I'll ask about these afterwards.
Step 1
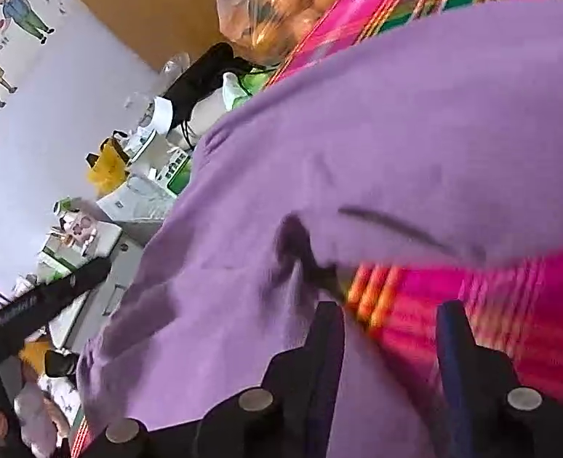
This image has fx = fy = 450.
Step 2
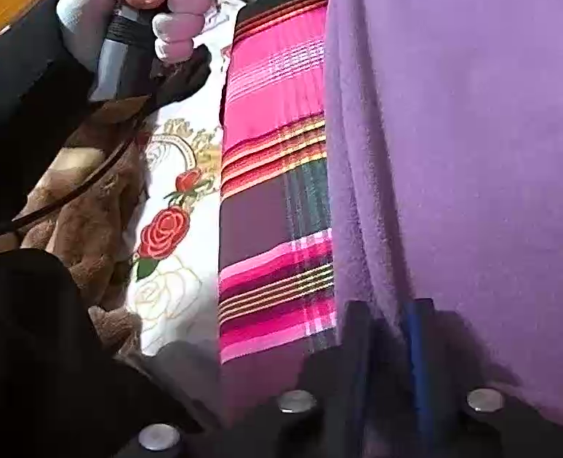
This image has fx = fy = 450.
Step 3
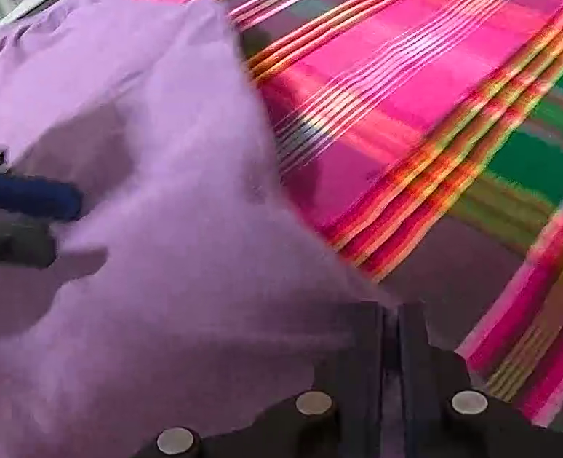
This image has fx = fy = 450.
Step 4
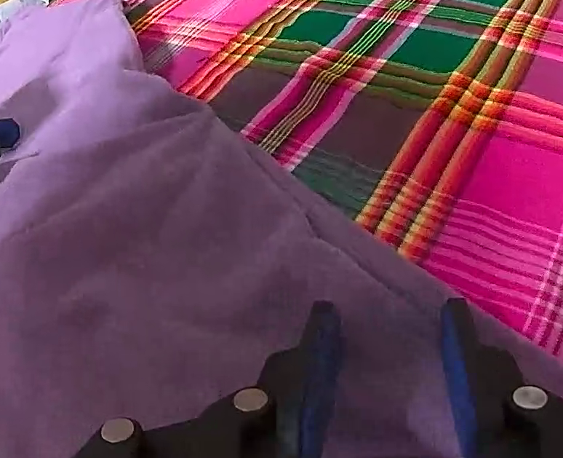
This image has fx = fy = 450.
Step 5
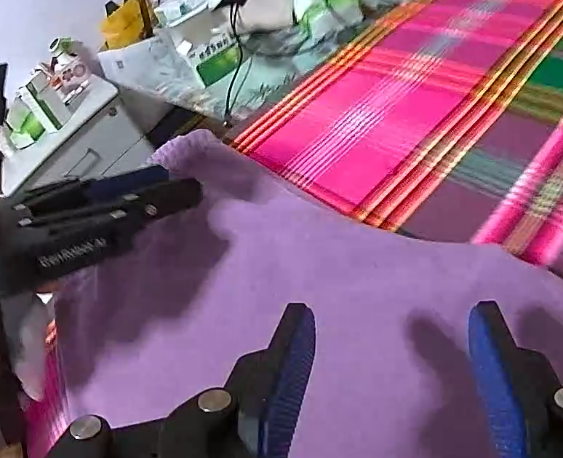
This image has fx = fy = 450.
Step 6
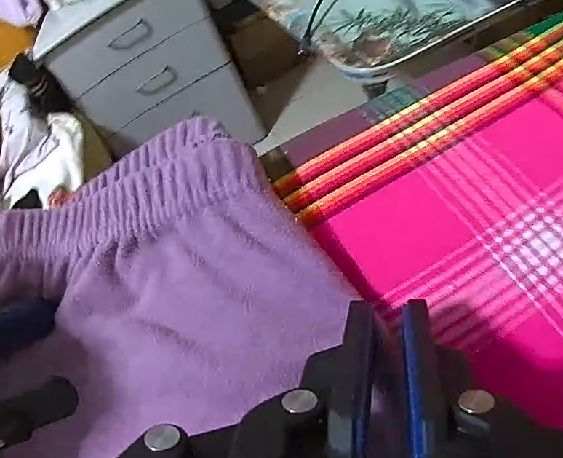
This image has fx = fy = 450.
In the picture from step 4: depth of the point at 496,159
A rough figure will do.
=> Close to 155 millimeters.
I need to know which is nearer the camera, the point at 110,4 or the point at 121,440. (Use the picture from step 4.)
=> Pretty sure it's the point at 121,440.
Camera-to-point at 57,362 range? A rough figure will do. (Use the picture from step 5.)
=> That's 269 millimeters.
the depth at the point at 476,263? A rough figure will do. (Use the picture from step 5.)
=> Maybe 159 millimeters.
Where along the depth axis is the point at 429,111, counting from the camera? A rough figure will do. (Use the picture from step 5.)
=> Approximately 267 millimeters.
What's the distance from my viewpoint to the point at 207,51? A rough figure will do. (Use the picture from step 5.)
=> The camera is 734 millimeters from the point at 207,51.
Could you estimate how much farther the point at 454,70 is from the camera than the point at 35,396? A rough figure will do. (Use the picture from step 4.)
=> The point at 454,70 sits 51 millimeters further back.
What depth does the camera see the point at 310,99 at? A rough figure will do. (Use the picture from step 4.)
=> It's roughly 205 millimeters from the lens.
